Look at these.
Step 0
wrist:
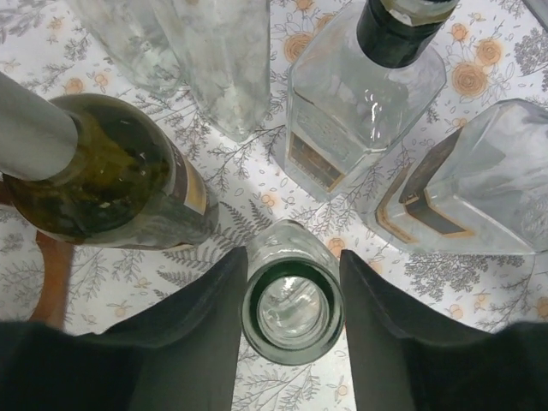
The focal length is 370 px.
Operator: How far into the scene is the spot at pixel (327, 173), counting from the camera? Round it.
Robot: That's 25 centimeters.
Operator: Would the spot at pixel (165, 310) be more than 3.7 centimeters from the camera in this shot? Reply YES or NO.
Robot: YES
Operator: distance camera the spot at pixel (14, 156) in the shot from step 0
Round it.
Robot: I'd say 12 centimeters.
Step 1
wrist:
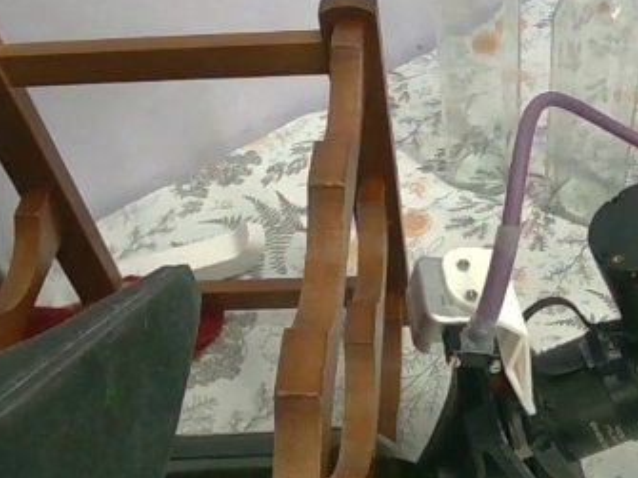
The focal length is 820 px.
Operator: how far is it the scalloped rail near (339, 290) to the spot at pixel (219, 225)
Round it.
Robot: ~39 centimeters
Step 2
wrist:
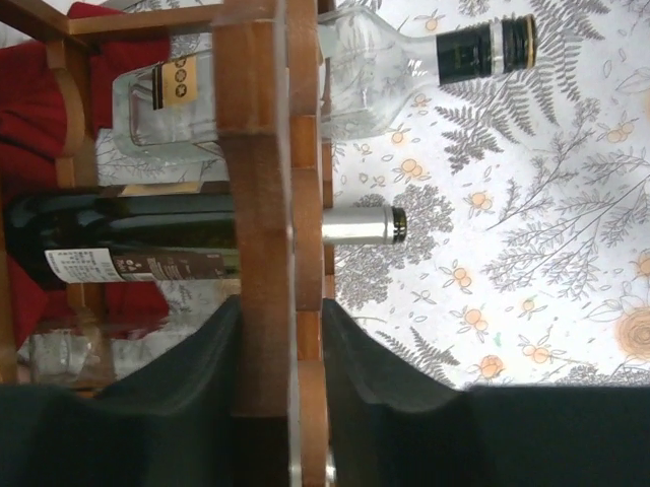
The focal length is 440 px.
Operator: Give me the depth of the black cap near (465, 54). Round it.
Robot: 25 centimeters.
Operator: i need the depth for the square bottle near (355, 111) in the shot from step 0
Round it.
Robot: Looks like 17 centimeters.
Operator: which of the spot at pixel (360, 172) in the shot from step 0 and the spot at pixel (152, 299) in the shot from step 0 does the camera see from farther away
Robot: Looks like the spot at pixel (152, 299) in the shot from step 0.
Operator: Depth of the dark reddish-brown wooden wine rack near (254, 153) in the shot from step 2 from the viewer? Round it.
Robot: Estimated at 11 centimeters.
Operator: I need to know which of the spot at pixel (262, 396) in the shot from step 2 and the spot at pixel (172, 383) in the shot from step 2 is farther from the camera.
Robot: It would be the spot at pixel (262, 396) in the shot from step 2.
